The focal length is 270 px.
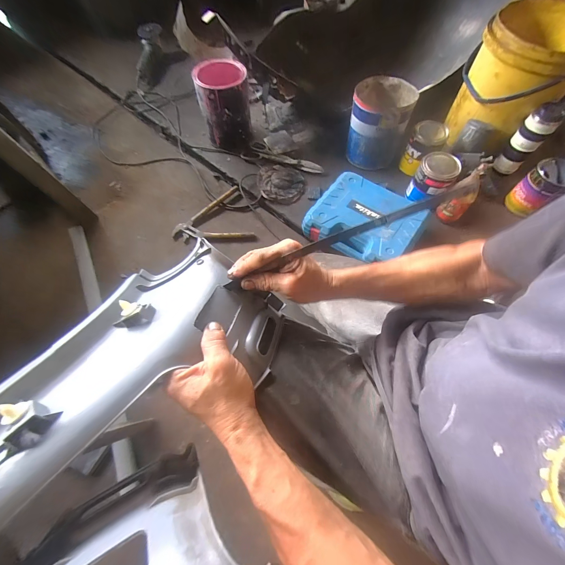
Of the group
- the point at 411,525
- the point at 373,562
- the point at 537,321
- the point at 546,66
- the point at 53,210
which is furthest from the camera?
the point at 53,210

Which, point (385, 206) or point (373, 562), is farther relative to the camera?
point (385, 206)

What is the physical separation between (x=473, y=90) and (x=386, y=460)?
3.296ft

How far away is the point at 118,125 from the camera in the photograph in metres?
1.001

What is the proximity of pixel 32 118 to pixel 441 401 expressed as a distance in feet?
5.148

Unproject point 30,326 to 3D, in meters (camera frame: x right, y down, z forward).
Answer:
(-0.744, 0.131, 0.786)

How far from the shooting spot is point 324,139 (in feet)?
3.138

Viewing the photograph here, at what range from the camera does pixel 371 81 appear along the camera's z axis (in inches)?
30.53

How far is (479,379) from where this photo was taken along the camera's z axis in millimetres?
224

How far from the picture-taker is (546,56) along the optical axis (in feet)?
2.093

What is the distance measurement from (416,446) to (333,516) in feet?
0.378

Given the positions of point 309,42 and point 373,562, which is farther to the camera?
point 309,42

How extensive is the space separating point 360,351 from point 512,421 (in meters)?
0.220

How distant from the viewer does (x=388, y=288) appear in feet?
1.162

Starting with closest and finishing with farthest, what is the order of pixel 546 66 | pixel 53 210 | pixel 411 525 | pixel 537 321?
pixel 537 321 → pixel 411 525 → pixel 546 66 → pixel 53 210

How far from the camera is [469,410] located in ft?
0.699

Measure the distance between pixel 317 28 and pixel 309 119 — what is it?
26.5 centimetres

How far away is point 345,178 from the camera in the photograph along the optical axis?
770 mm

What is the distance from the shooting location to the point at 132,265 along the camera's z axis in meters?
0.762

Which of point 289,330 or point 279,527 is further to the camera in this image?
point 289,330

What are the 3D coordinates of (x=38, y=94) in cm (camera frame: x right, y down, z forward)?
(-99.9, -77.2, 109.1)

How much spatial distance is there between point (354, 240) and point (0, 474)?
688 mm

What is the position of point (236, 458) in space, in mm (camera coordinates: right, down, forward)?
(-41, 155, 235)
